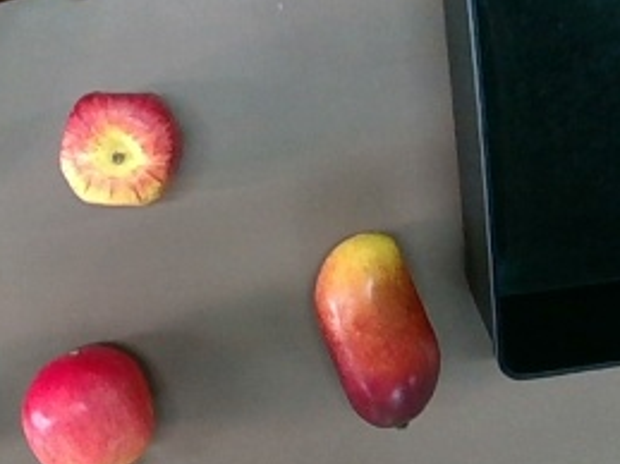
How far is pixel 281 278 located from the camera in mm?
583

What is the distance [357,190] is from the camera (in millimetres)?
572

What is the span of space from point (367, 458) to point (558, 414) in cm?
12.9

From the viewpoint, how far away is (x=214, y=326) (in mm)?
588

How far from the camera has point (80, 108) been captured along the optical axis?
496 millimetres

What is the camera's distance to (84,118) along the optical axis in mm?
493

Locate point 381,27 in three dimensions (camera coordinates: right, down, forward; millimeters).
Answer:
(41, -120, 546)

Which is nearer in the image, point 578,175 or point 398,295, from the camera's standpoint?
point 398,295

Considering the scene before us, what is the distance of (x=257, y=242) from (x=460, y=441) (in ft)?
0.63

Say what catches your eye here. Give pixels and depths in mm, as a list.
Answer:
- apple (118, 149): 494 mm
- box (470, 161): 512 mm

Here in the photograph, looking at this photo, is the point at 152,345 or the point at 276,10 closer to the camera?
the point at 276,10

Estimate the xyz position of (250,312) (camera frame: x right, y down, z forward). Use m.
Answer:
(-0.039, 0.051, 0.588)

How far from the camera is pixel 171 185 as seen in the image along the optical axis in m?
0.56

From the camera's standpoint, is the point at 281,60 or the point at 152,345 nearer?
the point at 281,60

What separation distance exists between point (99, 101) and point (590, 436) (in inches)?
15.28

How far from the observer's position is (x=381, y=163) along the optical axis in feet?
1.87

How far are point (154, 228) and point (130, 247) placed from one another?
0.77 inches

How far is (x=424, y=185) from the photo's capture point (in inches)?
22.64
